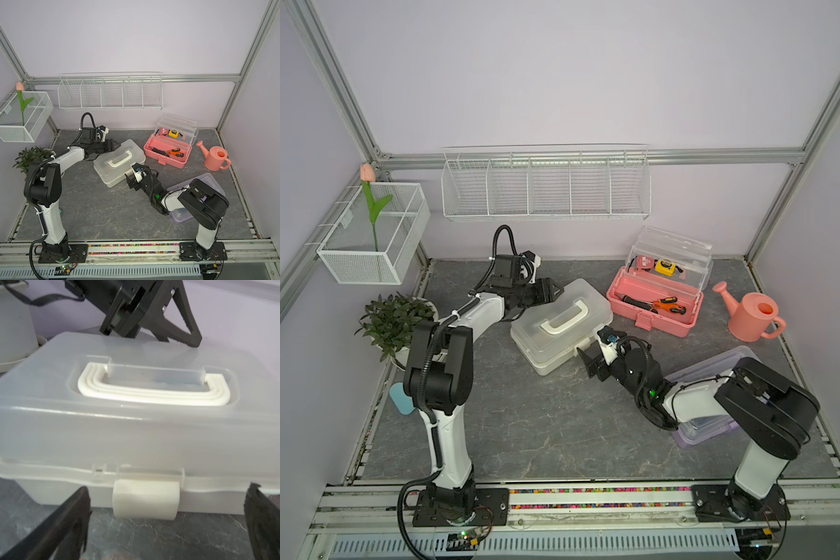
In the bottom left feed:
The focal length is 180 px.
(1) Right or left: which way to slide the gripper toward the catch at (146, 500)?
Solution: left
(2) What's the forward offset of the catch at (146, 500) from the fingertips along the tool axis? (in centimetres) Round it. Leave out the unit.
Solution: 3
